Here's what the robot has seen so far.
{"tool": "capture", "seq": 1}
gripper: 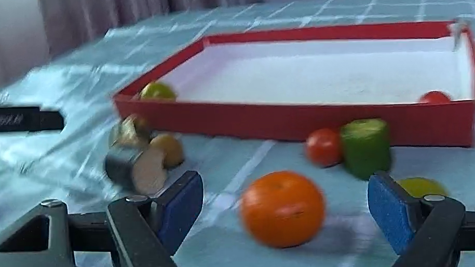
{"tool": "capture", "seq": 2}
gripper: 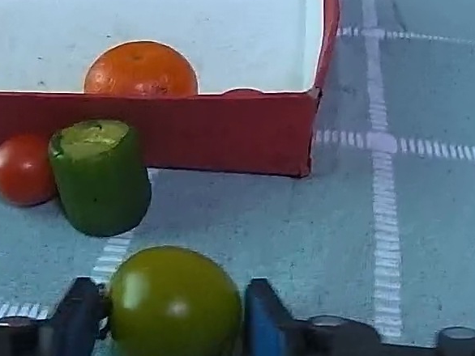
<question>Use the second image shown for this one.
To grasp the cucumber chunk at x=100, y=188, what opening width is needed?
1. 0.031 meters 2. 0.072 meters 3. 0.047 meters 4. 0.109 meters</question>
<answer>1</answer>
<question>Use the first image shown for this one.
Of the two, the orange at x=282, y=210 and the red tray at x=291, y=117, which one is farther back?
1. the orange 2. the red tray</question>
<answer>2</answer>
